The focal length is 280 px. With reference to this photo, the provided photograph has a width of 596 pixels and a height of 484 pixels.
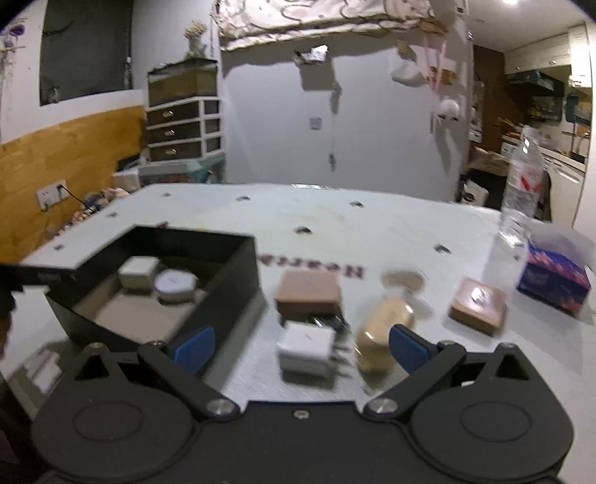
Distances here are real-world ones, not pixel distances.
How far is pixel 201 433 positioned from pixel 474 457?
0.176ft

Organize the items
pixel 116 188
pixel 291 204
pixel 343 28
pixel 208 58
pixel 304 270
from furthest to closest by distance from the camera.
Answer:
pixel 116 188, pixel 208 58, pixel 343 28, pixel 291 204, pixel 304 270

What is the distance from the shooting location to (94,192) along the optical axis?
1.003 m

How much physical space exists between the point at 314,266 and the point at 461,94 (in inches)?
41.46

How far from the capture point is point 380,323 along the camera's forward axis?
0.721ft

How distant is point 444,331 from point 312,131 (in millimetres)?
1091

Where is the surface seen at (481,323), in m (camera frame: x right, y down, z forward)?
(0.188, 0.070, 0.246)

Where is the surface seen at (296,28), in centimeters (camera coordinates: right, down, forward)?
(-3.1, -96.3, 86.8)

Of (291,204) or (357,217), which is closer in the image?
(357,217)

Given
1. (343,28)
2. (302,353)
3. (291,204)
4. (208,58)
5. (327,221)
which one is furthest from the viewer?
(208,58)

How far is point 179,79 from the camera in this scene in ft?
3.136

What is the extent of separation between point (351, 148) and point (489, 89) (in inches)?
103.38

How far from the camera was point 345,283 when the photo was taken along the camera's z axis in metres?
0.335

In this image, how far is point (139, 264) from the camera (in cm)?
31.7

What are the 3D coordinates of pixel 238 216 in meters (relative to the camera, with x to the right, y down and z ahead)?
(-0.127, -0.080, 0.521)

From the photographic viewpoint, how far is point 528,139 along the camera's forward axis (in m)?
0.340

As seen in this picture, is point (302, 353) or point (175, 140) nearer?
point (302, 353)

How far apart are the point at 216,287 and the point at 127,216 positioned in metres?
0.492

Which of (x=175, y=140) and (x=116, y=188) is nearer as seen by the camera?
(x=175, y=140)

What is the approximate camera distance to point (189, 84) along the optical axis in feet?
3.148

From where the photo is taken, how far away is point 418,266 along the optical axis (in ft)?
1.200

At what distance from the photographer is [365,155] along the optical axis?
3.693 ft

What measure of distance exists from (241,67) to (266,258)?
3.704 feet
